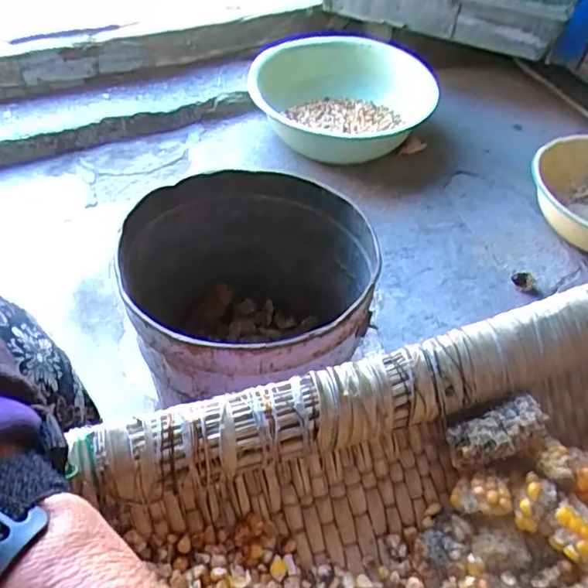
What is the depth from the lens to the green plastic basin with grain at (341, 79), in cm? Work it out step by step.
Edges: (247, 91), (439, 91)
Actual size across the view ≈ 38.0 cm
Size in the image = 439 − 247 = 192 px
Focal length ≈ 570 px
Distance from the camera = focal length × actual size ÷ size in the image = 570 × 38.0 ÷ 192 = 112.8 cm
